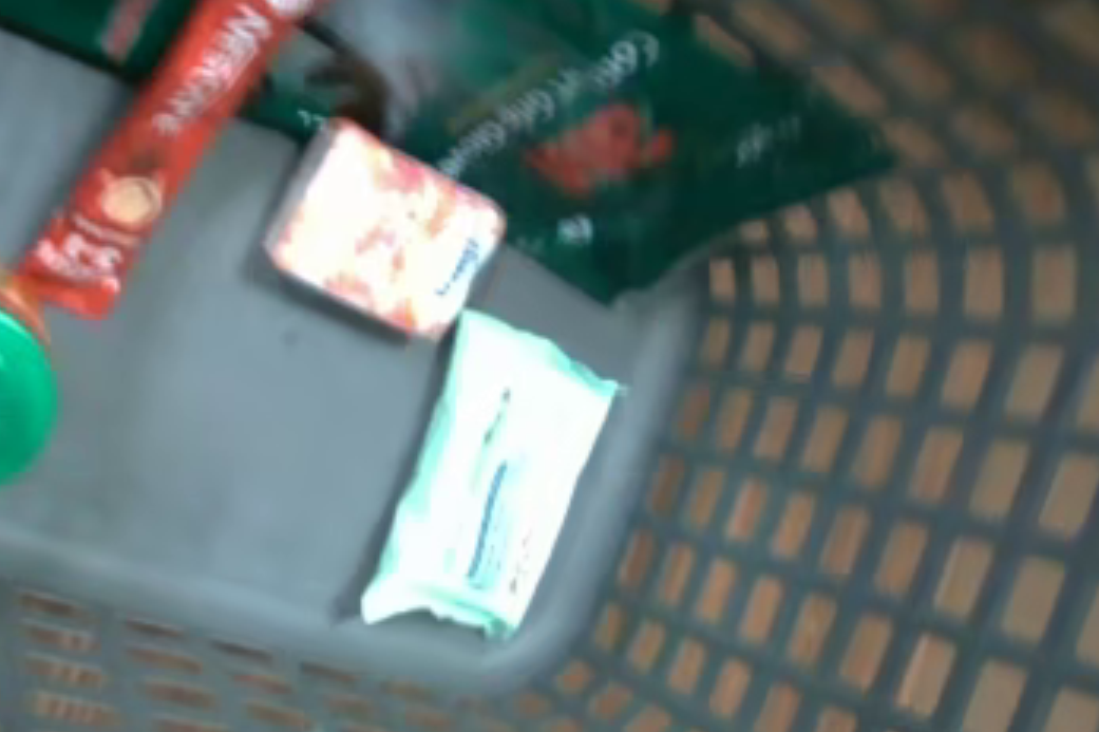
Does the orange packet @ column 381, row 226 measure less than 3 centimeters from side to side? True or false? False
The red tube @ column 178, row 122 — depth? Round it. 31 centimeters
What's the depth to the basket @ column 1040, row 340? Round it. 33 centimeters
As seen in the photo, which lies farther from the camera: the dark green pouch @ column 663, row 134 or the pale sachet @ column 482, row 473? The pale sachet
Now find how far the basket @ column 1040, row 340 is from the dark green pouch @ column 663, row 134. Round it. 14 centimeters
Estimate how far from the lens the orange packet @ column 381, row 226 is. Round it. 36 centimeters
